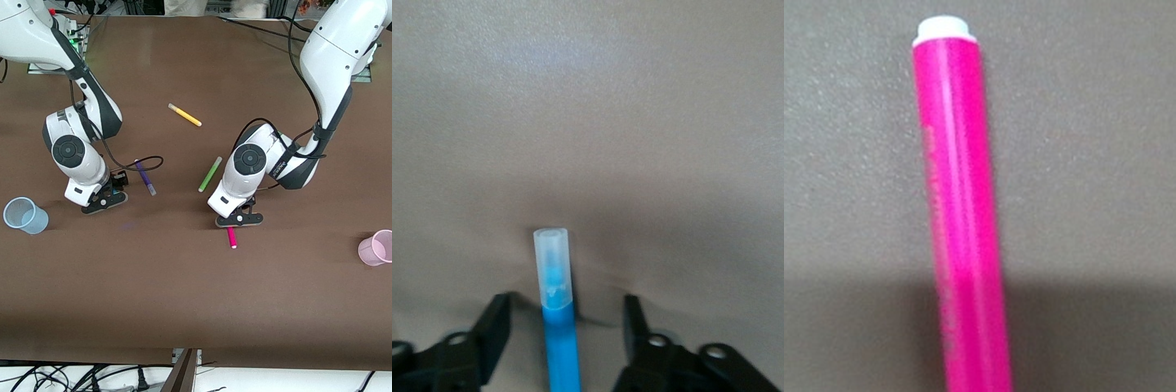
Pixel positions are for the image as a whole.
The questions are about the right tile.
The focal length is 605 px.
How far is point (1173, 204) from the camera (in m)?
0.151
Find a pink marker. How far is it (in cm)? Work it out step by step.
Position in the image: (968, 291)
Edge pixels: (938, 296), (1003, 290)
Apparent size = √((1003 − 938)² + (296 − 290)²) = 65 px
Actual size ≈ 1.5 cm
Depth = focal length × actual size / apparent size = 605 × 1.5 / 65 = 14.0 cm
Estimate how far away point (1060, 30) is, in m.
0.145
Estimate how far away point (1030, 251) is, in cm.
15.0
